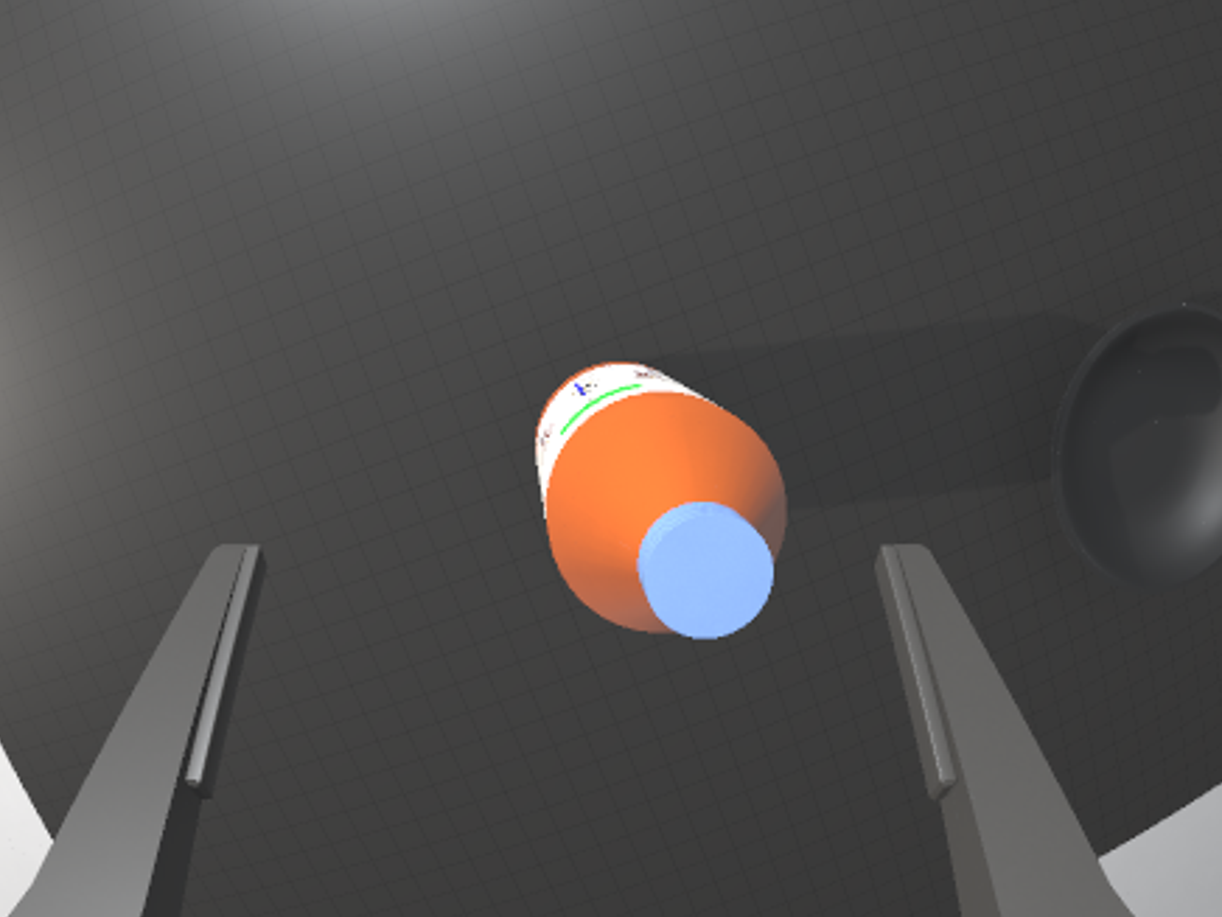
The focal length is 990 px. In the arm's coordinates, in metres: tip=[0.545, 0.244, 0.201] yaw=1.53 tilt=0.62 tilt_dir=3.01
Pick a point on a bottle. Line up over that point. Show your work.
Bottle: pixel (648, 480)
Where the gripper would land if lowered straight down: (526, 365)
Gap right in the image ≈ 0.029 m
Gap up in the image ≈ -0.017 m
Image right, in the arm's axes = (cos(yaw), sin(yaw)) = (cos(1.53), sin(1.53)) = (0.041, 0.999)
Image up, in the arm's axes = (-sin(yaw), cos(yaw)) = (-0.999, 0.041)
Move = gap right × image right + gap up × image up = 0.029 × (0.041, 0.999) + (-0.017) × (-0.999, 0.041) = (0.018, 0.028) m
Target = tip + move = (0.545, 0.244) + (0.018, 0.028) = (0.563, 0.272) m
Length of the move = √(0.018² + 0.028²) = 0.033 m
Lined up already (within 0.02 m)? 0.033 ≥ 0.02, so no
